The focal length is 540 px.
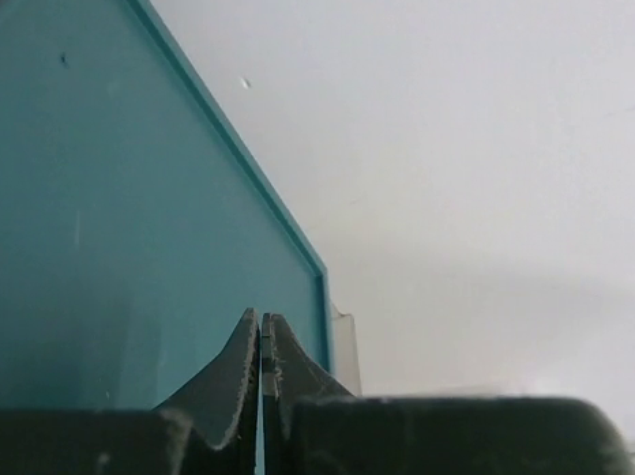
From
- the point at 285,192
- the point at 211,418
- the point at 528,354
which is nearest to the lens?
the point at 211,418

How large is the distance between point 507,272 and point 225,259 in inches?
12.51

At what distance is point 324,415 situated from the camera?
0.109 ft

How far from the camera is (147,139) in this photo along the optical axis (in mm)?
196

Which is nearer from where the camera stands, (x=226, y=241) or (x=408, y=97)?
(x=226, y=241)

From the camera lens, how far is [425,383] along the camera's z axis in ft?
2.058

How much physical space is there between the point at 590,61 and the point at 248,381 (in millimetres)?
309

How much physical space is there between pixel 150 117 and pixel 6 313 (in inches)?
4.30

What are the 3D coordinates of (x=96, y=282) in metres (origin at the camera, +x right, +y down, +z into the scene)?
(-0.063, 0.013, 0.147)

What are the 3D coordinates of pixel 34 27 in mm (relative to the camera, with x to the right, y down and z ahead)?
(-84, -62, 153)

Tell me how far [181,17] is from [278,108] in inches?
2.93

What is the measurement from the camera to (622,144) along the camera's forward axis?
375 mm

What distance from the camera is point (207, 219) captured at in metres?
0.227

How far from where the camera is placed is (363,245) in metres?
0.417

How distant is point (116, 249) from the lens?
0.159 meters

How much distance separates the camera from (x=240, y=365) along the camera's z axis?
10.1cm

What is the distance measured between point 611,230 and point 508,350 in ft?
0.640

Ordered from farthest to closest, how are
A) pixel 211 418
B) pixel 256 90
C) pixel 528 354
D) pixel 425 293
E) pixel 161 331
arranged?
1. pixel 528 354
2. pixel 425 293
3. pixel 256 90
4. pixel 161 331
5. pixel 211 418

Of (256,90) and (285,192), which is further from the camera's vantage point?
(285,192)

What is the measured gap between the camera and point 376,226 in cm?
40.3

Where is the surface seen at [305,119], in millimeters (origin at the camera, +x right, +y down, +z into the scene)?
(-7, -70, 319)

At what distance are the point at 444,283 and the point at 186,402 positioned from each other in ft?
1.354

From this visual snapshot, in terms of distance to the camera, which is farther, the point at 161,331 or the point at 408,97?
the point at 408,97
